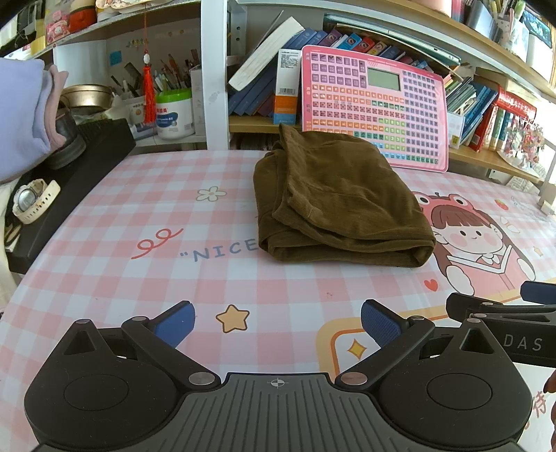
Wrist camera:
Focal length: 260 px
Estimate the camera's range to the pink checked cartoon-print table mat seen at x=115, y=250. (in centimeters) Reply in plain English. The pink checked cartoon-print table mat seen at x=115, y=250 is at a depth of 23.3 cm.
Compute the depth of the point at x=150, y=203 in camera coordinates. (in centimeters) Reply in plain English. Looking through the camera, the point at x=150, y=203 is about 30.0 cm away.
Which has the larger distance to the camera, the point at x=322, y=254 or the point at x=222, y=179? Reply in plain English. Comparing the point at x=222, y=179 and the point at x=322, y=254, the more distant object is the point at x=222, y=179.
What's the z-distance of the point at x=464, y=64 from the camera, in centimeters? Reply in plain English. The point at x=464, y=64 lies at roughly 42.5 cm from the camera.
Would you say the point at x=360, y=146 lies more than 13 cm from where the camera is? Yes.
